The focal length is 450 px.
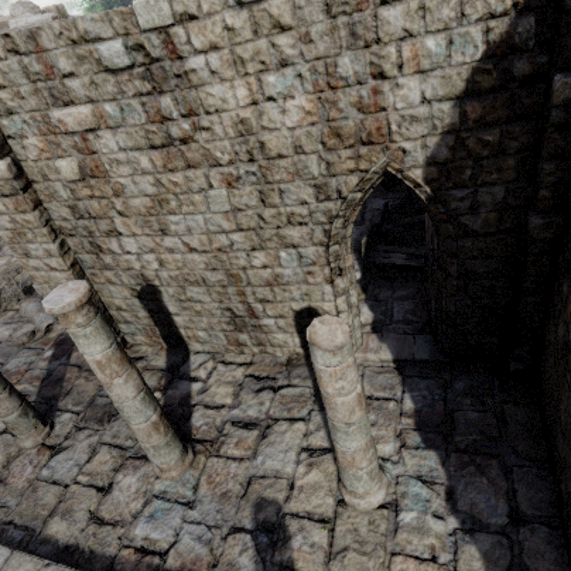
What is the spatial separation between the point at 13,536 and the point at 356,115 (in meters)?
8.83

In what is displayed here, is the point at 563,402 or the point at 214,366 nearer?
the point at 563,402

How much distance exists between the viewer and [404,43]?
5.61 meters

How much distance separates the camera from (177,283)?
9445 millimetres

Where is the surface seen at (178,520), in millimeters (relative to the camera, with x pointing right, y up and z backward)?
(-1717, -3812, -7378)

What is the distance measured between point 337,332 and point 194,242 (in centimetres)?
438

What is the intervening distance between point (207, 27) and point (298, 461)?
269 inches

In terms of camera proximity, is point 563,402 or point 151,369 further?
point 151,369

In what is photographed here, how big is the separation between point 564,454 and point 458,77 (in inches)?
196

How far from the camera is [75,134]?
785cm

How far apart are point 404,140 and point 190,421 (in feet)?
21.4

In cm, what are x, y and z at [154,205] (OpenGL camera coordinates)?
(-238, 146, -834)

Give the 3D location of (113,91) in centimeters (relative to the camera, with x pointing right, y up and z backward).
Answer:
(-269, 306, -717)

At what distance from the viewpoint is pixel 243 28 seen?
609 cm

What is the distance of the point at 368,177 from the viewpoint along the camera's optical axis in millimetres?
6788

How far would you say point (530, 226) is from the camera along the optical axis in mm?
6120

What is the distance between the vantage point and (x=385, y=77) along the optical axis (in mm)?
5920

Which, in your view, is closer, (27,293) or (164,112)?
(164,112)

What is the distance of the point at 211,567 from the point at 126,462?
2.79m

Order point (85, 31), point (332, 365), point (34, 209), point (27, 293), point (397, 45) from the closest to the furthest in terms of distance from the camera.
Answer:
point (332, 365)
point (397, 45)
point (85, 31)
point (34, 209)
point (27, 293)

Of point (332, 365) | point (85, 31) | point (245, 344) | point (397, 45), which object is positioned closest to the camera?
point (332, 365)

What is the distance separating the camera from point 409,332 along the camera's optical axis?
955cm

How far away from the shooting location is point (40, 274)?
33.0 feet
